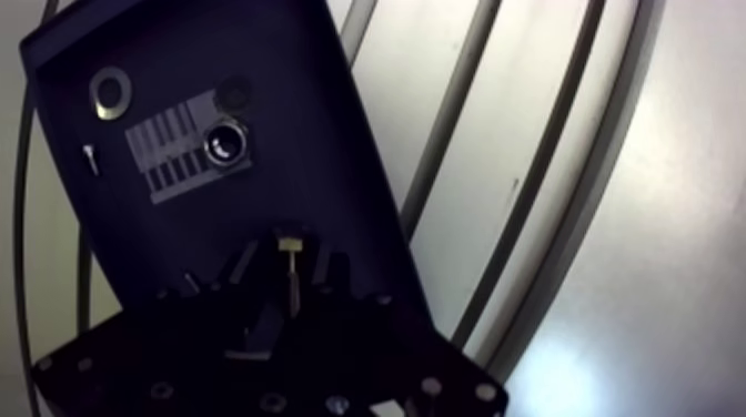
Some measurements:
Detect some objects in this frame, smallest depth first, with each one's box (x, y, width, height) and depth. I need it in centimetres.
1. small silver screw: [150, 382, 24, 18]; 8.2 cm
2. small silver screw: [475, 384, 22, 17]; 9.2 cm
3. small silver screw: [421, 377, 21, 20]; 9.4 cm
4. metal washer: [89, 67, 43, 54]; 15.6 cm
5. small silver screw: [82, 144, 18, 32]; 15.7 cm
6. dark blue tray: [21, 0, 406, 314]; 17.4 cm

